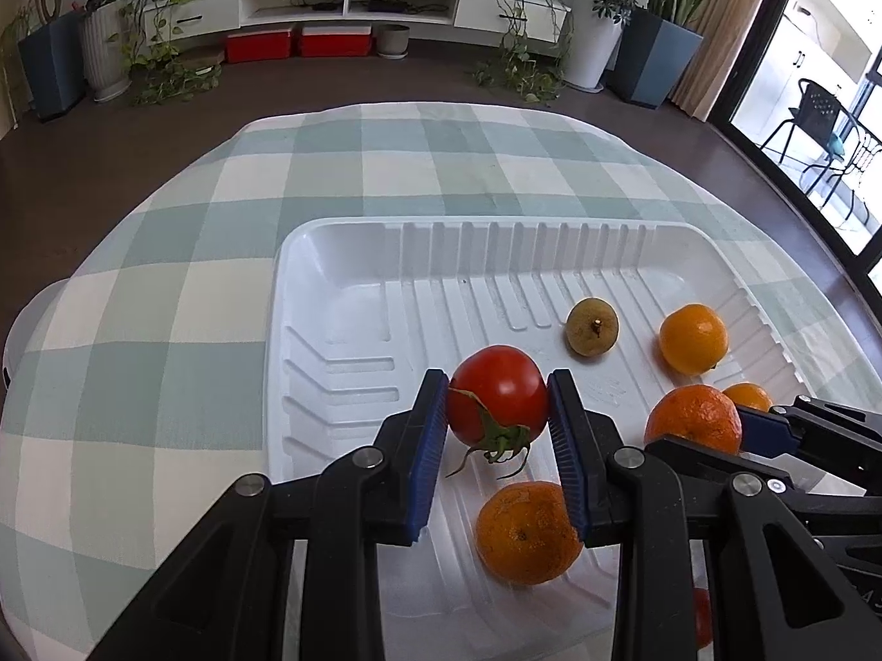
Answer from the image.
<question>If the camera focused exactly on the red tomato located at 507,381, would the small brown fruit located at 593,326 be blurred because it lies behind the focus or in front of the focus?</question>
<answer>behind the focus</answer>
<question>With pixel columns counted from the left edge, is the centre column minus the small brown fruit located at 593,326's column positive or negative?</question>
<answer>negative</answer>
